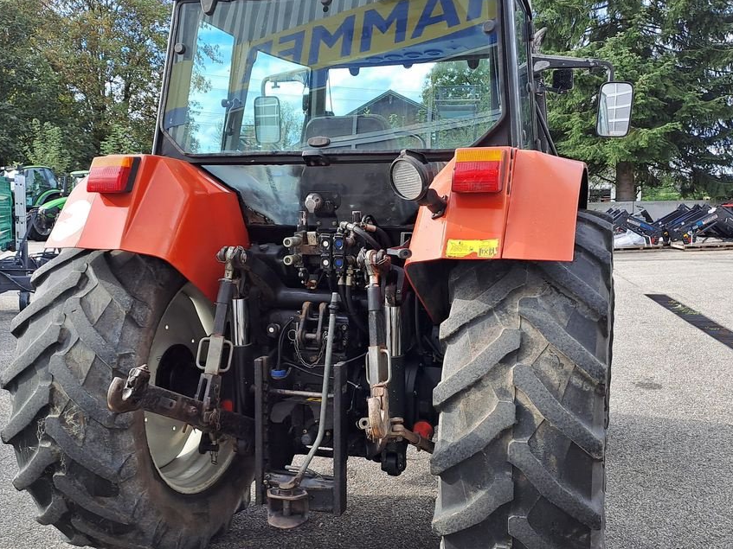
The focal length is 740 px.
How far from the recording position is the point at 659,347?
7.92 meters

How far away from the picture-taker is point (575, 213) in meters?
2.35

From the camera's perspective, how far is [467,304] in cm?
234

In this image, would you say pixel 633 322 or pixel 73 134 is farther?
pixel 73 134

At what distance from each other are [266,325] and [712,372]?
17.3ft

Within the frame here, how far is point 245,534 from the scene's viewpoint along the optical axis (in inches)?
129

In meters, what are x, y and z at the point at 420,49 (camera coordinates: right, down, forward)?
(0.22, -0.91, 2.99)

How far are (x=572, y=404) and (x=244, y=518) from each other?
6.25 feet

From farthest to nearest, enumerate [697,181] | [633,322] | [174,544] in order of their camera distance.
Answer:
[697,181] → [633,322] → [174,544]

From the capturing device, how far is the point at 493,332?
7.43 ft

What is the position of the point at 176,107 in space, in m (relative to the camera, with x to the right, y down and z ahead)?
(-0.86, -0.76, 3.35)

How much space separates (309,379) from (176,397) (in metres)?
0.56

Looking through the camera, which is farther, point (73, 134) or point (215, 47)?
point (73, 134)

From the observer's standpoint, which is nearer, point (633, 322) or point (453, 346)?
point (453, 346)

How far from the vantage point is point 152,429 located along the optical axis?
9.69ft

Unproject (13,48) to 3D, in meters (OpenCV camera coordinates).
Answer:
(-13.84, -8.85, 28.90)

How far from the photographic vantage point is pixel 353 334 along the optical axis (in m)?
2.82

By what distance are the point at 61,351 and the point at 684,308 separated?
33.0 ft

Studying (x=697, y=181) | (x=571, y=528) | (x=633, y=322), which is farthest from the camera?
(x=697, y=181)

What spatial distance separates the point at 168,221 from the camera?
266cm

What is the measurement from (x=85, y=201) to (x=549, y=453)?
75.1 inches

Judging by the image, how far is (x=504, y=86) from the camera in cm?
292

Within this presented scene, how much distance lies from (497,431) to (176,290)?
1348 millimetres
